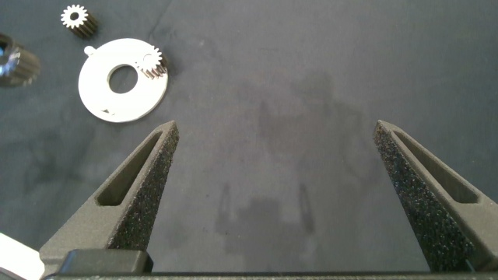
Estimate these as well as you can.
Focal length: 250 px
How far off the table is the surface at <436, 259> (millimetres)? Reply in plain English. Its height is 275 mm.
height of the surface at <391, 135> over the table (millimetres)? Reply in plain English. Its height is 260 mm.
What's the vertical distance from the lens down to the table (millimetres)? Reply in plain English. It's 365 mm up.
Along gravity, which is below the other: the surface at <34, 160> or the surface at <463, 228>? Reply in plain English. It's the surface at <34, 160>.
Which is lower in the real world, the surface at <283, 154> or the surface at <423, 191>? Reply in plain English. It's the surface at <283, 154>.
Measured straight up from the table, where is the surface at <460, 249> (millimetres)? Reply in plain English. Its height is 287 mm.
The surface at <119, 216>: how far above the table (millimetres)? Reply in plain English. Its height is 291 mm.
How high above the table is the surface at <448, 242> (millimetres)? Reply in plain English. Its height is 283 mm.
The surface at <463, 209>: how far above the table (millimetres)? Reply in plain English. Its height is 287 mm.
